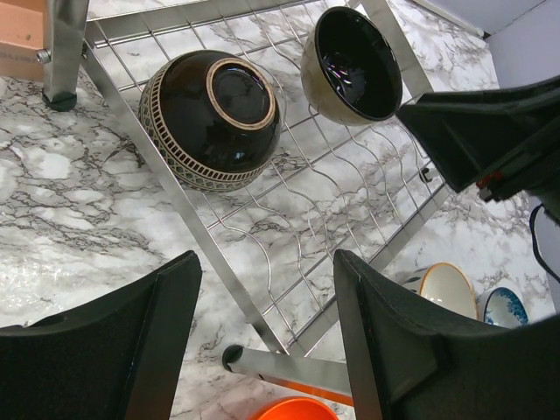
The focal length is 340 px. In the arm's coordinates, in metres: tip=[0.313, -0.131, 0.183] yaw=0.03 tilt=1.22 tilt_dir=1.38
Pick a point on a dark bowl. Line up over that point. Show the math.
Dark bowl: pixel (208, 111)
Where the gripper would land: (168, 286)
Gap right in the image ~ -0.009 m, after correcting for the viewing angle (in raw pixels, the point is right of the landing spot)
Gap up in the image ~ 0.104 m
Image right, in the arm's axes = (cos(yaw), sin(yaw)) = (cos(0.03), sin(0.03)) = (1.000, 0.030)
Image up, in the arm's axes = (-sin(yaw), cos(yaw)) = (-0.030, 1.000)
Move = gap right * image right + gap up * image up = -0.009 * (1.000, 0.030) + 0.104 * (-0.030, 1.000) = (-0.012, 0.104) m
Target = tip + move = (0.313, -0.131) + (-0.012, 0.104) = (0.301, -0.027) m
Distance to move = sqrt((-0.012)**2 + 0.104**2) = 0.105 m
Lined up to begin with (within 0.02 m)? 0.105 >= 0.02, so no
